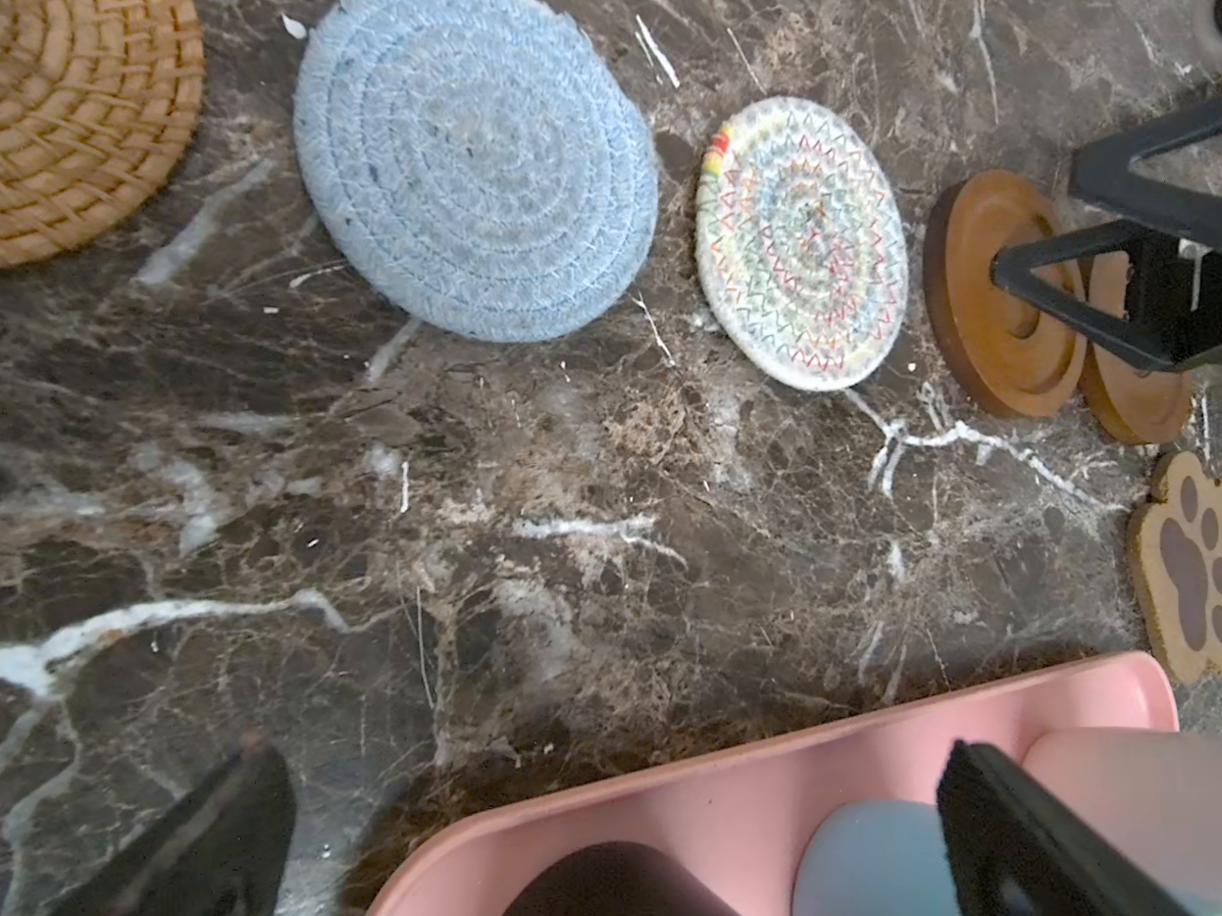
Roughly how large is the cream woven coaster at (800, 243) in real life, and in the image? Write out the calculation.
Actual size ~ 10.7 cm
Edge pixels: (801, 99), (801, 389)
Size in the image = 389 - 99 = 290 px
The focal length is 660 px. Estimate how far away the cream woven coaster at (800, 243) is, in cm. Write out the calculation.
Depth = focal length * actual size / size in the image = 660 * 10.7 / 290 = 24.4 cm
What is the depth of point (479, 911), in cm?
16.6
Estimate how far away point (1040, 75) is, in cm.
36.2
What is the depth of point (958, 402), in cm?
29.3
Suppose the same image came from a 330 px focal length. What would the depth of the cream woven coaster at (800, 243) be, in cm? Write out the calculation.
Depth = focal length * actual size / size in the image = 330 * 10.7 / 290 = 12.2 cm
